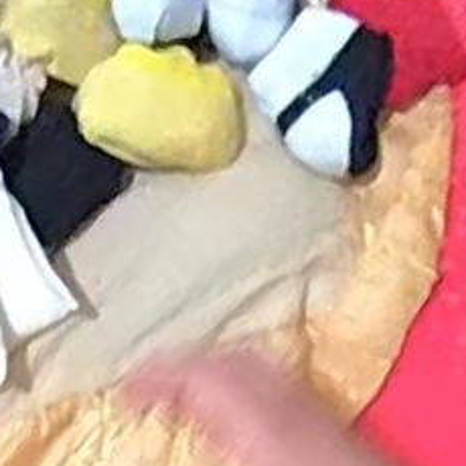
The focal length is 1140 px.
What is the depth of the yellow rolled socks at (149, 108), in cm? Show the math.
Edge pixels: (74, 108), (243, 108)
True size ≈ 8.3 cm
Size in pixels = 243 − 74 = 169 px
Distance = focal length × true size ÷ size in pixels = 1140 × 8.3 ÷ 169 = 56.0 cm
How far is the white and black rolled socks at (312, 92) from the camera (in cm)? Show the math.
Edge pixels: (326, 7), (327, 176)
True size ≈ 8.5 cm
Size in pixels = √((327 − 326)² + (176 − 7)²) = 169 px
Distance = focal length × true size ÷ size in pixels = 1140 × 8.5 ÷ 169 = 57.3 cm
